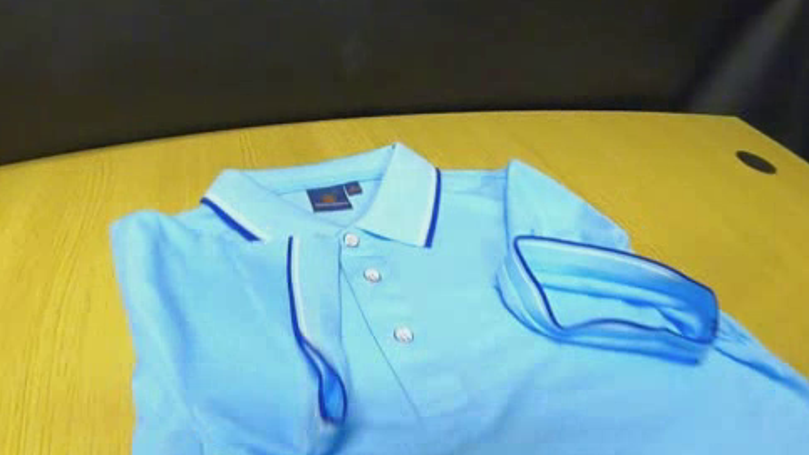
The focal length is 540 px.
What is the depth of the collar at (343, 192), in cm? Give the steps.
Physical span ≈ 15.5 cm
Opposite edges: (210, 187), (439, 196)
Span in pixels = sqrt((439 - 210)^2 + (196 - 187)^2) = 229 px
Depth = focal length * physical span / span in pixels = 540 * 15.5 / 229 = 36.6 cm
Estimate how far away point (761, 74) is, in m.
0.487
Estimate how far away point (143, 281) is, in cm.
26.6
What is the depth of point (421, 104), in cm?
47.9
